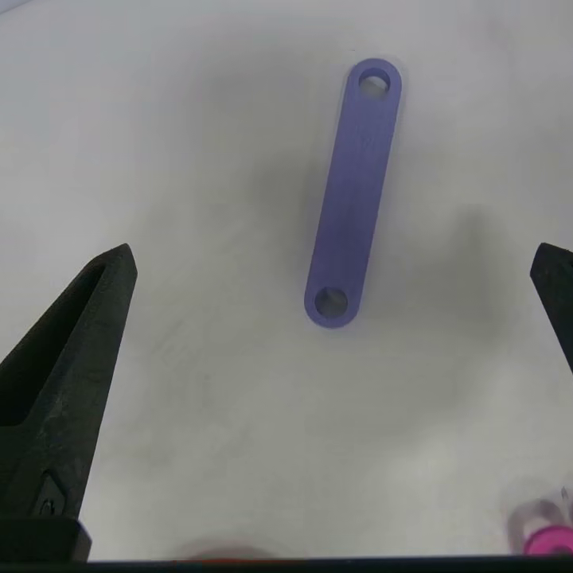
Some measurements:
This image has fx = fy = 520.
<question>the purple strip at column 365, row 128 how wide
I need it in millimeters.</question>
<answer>roughly 17 mm</answer>
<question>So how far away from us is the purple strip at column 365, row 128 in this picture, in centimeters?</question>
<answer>About 16.4 cm from the camera.</answer>
